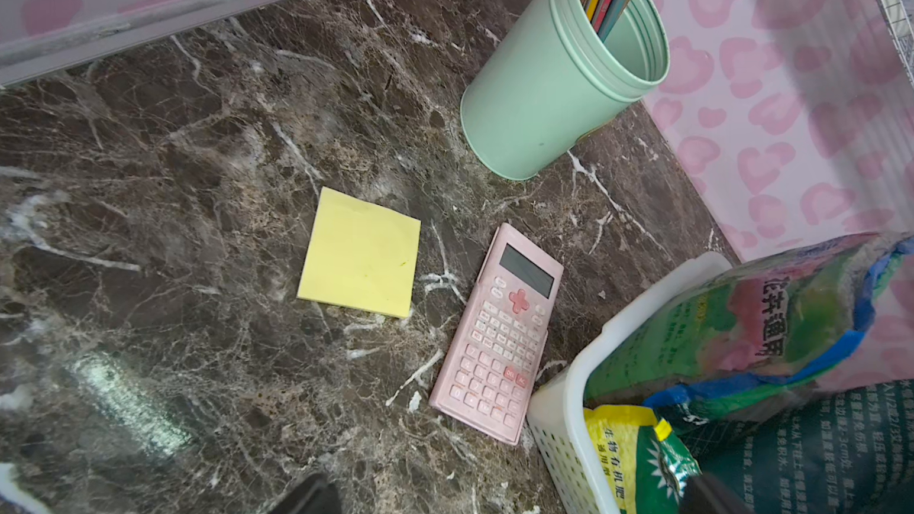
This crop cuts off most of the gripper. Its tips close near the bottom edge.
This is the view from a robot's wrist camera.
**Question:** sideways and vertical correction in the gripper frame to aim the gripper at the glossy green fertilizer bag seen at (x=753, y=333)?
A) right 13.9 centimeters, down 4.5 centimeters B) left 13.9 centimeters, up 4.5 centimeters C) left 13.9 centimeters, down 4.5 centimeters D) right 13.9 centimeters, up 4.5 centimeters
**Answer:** A)

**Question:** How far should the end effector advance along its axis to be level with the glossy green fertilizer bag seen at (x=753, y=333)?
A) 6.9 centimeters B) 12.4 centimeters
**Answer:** B)

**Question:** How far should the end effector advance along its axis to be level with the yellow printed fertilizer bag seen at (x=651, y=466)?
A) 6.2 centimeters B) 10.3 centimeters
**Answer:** B)

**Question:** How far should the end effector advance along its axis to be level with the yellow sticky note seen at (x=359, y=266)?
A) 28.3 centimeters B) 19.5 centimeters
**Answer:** B)

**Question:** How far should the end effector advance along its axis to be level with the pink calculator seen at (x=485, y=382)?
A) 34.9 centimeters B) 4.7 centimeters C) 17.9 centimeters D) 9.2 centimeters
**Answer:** C)

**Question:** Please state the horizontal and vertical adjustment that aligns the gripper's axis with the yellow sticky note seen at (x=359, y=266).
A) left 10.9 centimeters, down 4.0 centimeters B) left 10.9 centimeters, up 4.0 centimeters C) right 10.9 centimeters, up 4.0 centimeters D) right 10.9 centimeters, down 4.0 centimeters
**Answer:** A)

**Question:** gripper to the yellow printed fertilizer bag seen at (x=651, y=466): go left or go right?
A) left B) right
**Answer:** B)

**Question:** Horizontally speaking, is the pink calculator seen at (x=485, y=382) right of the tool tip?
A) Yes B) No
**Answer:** B)

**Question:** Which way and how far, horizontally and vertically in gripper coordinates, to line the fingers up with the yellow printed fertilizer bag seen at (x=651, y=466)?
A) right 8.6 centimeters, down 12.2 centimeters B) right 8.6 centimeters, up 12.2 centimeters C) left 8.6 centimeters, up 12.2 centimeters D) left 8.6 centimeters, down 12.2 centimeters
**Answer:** A)

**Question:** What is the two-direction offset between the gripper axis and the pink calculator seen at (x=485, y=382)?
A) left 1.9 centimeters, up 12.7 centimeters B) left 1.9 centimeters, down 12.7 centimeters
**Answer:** B)

